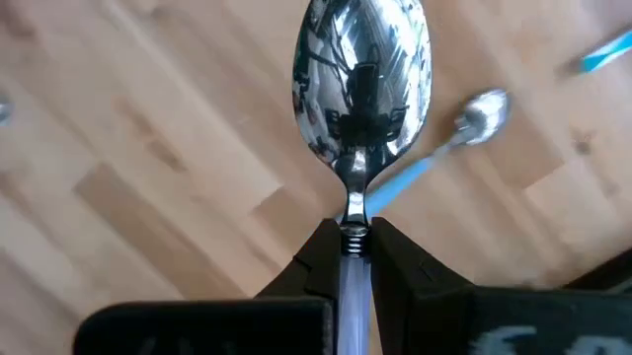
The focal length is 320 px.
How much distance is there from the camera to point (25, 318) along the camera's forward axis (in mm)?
290

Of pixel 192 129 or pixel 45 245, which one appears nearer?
pixel 192 129

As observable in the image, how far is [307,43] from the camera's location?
92 millimetres

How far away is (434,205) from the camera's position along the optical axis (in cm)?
24.2

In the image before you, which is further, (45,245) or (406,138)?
(45,245)

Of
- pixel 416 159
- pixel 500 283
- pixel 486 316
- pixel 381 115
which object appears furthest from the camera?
pixel 500 283

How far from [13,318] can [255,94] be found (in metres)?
0.307

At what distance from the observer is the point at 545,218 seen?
240 millimetres

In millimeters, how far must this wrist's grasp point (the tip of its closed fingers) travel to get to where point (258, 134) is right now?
145

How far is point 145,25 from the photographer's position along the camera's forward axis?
0.214 m

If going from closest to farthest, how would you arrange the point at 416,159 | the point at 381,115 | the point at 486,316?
1. the point at 486,316
2. the point at 381,115
3. the point at 416,159

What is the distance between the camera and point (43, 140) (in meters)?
0.240

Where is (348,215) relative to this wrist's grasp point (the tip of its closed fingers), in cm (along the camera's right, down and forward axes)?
(-0.2, -0.7, -0.9)

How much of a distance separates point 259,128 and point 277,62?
0.048 metres

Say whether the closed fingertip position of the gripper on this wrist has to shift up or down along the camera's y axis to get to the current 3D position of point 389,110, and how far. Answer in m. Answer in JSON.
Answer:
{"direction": "up", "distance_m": 0.039}

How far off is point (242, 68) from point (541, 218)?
0.246 meters

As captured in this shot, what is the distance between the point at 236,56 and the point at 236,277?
17.4 centimetres

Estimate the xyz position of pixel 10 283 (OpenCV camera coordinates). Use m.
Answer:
(-0.274, 0.092, 0.279)

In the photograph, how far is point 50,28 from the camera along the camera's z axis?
8.57 inches

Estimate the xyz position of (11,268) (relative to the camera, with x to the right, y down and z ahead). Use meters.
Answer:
(-0.269, 0.078, 0.275)

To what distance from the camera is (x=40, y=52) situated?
222 mm

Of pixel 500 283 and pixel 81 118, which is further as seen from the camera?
pixel 500 283

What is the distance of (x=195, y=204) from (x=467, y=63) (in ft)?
0.729

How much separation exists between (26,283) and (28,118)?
5.86 inches

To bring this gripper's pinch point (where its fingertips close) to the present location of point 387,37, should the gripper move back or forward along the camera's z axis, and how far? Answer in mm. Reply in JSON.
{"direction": "back", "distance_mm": 20}

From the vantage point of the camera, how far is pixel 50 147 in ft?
0.794

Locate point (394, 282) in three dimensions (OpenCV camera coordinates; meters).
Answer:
(0.017, 0.024, 0.074)
